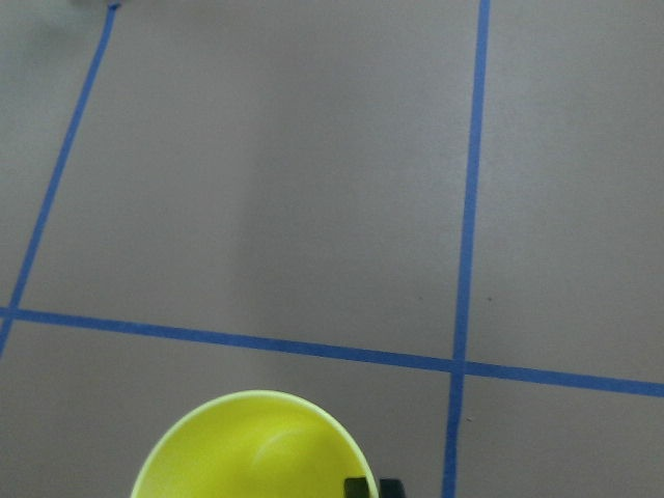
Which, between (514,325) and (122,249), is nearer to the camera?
(514,325)

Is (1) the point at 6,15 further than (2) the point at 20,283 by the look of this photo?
Yes

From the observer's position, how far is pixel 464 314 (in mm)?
386

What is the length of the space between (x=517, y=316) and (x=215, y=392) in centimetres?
24.9

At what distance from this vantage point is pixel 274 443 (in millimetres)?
205

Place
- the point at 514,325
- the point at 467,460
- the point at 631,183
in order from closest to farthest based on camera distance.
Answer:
the point at 467,460
the point at 514,325
the point at 631,183

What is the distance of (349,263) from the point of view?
0.410m

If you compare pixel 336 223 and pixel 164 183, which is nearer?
pixel 336 223

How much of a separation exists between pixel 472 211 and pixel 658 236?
14.8 centimetres

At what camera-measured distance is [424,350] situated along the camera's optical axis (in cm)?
38.1

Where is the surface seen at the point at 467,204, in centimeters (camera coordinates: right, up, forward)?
(11.7, 3.7, 41.4)

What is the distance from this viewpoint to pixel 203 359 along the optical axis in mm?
397

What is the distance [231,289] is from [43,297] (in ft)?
0.573

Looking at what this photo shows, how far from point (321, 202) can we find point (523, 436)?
24.7cm

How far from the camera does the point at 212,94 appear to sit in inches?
18.91

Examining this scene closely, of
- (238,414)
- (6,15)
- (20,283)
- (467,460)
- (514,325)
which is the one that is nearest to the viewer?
(238,414)

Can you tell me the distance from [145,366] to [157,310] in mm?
48

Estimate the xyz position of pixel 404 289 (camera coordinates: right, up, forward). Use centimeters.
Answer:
(6.0, -3.5, 39.8)

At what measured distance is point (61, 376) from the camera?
1.331 ft

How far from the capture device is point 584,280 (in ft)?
1.258

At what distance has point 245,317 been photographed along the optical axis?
405 millimetres

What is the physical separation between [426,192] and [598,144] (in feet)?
0.508

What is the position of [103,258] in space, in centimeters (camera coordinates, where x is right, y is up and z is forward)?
(-20.9, -1.1, 43.6)
